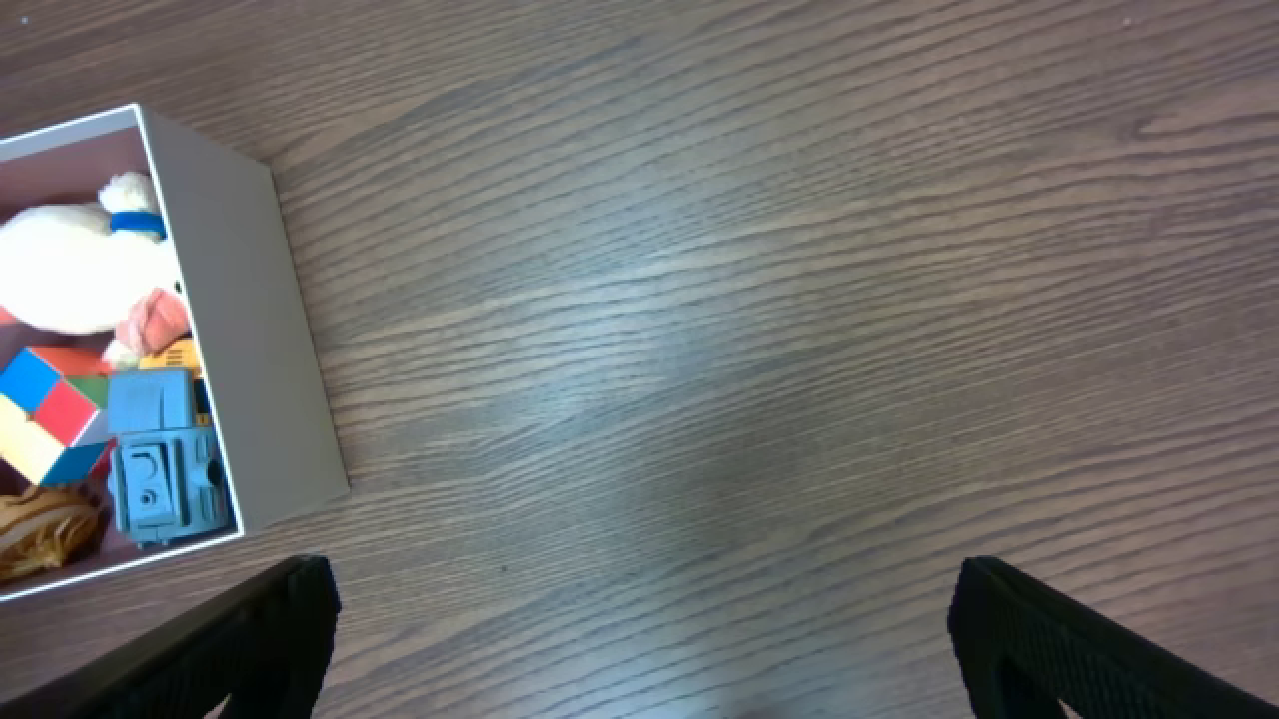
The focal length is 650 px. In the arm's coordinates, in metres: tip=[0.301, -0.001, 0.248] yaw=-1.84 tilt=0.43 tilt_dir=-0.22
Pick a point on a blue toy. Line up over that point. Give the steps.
Blue toy: at (166, 486)
Spot straight below the gripper: (646, 422)
Offset right in the picture ≈ -0.218 m
Offset up in the picture ≈ -0.026 m
Picture right, in the arm's axes = (cos(yaw), sin(yaw)) = (cos(-1.84), sin(-1.84)) = (-0.266, -0.964)
Picture up, in the arm's axes = (-sin(yaw), cos(yaw)) = (0.964, -0.266)
Move = offset right * picture right + offset up * picture up = -0.218 * (-0.266, -0.964) + (-0.026) * (0.964, -0.266) = (0.033, 0.217) m
New position = tip + move = (0.301, -0.001) + (0.033, 0.217) = (0.334, 0.216) m
Length of the move = sqrt(0.033^2 + 0.217^2) = 0.219 m
Lined up already (within 0.02 m)? 0.219 >= 0.02, so no
